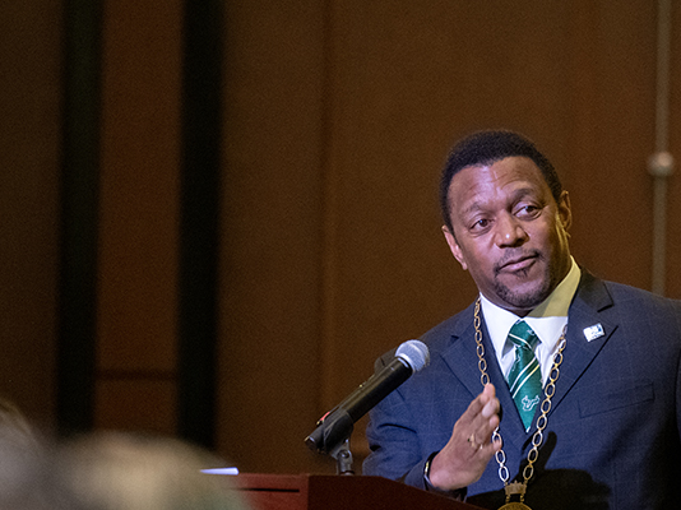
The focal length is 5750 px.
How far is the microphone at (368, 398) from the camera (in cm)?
668.3
